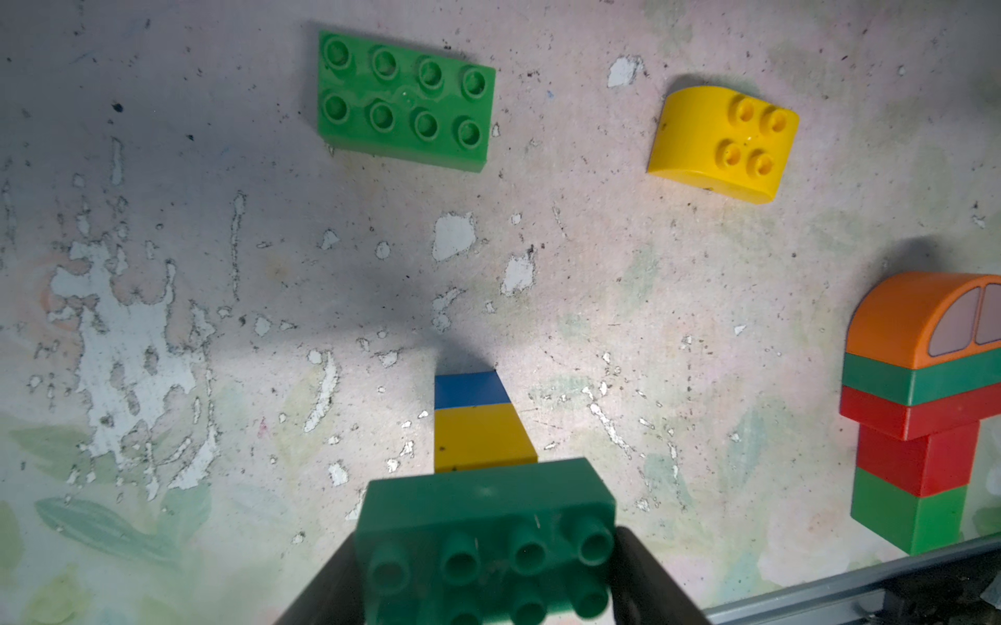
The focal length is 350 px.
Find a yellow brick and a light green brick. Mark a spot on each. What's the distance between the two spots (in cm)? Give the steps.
Yellow brick: pixel (483, 436), depth ≈ 12.0 cm
Light green brick: pixel (403, 99), depth ≈ 13.1 cm
Offset across the image ≈ 11.9 cm
Depth offset = 13.1 - 12.0 = 1.1 cm
Total distance = sqrt(offset across the image^2 + depth offset^2) = sqrt(11.9^2 + 1.1^2) = 12.0 cm
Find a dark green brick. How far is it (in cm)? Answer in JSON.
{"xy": [485, 520], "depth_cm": 7.7}
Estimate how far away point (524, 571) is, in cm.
7.7
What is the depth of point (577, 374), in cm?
18.5
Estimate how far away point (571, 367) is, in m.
0.184
